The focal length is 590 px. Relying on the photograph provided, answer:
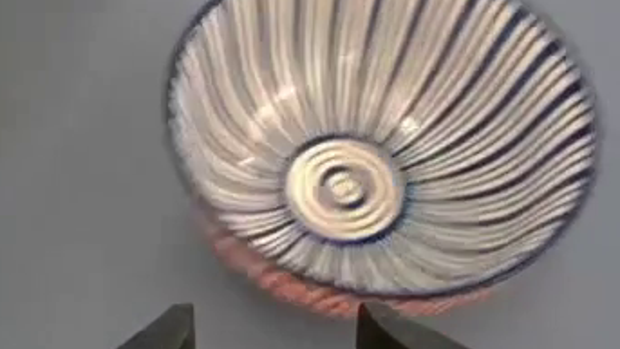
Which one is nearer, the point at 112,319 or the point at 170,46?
the point at 112,319

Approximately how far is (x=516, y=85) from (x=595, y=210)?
6.8cm

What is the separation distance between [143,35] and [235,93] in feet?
0.286

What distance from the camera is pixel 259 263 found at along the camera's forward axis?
16.0 cm

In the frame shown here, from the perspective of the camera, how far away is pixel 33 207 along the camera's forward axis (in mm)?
217

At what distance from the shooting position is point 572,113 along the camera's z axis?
19.2 cm

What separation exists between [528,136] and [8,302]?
188 mm

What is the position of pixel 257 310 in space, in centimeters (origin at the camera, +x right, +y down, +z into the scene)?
(-1.9, 4.8, 20.6)

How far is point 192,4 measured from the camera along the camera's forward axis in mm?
277

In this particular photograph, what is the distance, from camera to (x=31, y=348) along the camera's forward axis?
189 mm

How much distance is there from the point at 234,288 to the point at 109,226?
5.4cm

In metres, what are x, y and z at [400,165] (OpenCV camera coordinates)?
(0.032, -0.003, 0.227)

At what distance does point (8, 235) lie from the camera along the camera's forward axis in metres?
0.209

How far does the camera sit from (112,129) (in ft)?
0.782

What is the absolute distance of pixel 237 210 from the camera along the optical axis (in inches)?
7.88

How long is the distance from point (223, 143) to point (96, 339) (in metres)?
0.082

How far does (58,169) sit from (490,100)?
0.536ft

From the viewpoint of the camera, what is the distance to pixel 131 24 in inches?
10.56

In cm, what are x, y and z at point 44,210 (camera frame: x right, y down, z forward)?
(-10.4, 1.4, 21.6)
